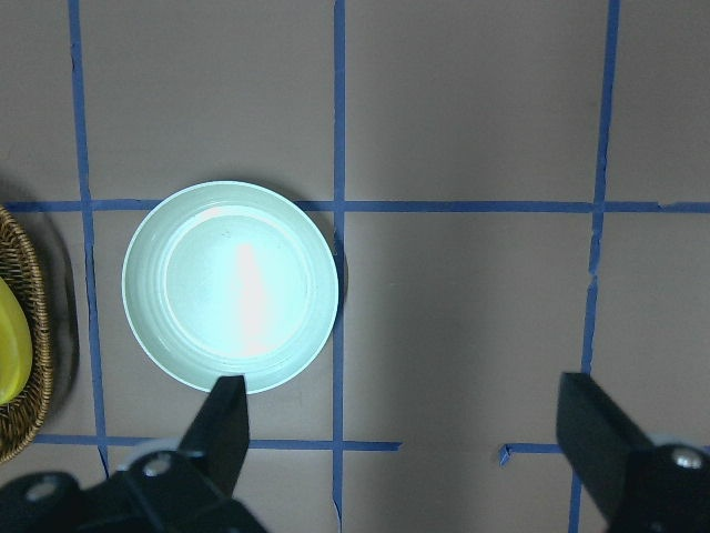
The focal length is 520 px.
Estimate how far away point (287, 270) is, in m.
0.48
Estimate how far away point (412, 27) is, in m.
0.46
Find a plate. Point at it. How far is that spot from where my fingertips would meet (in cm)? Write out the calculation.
Where the fingertips would meet: at (401, 390), depth ≈ 15.9 cm
Plate: at (230, 278), depth ≈ 48.9 cm
Ahead = object depth − fingertip depth = 48.9 − 15.9 = 33.0 cm
Right of the fingertips ≈ -13.7 cm
Down from the fingertips ≈ -2.6 cm
Straight-line distance = √(ahead² + right² + down²) = √(33.0² + (-13.7)² + (-2.6)²) = 35.8 cm
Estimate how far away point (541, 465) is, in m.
0.52
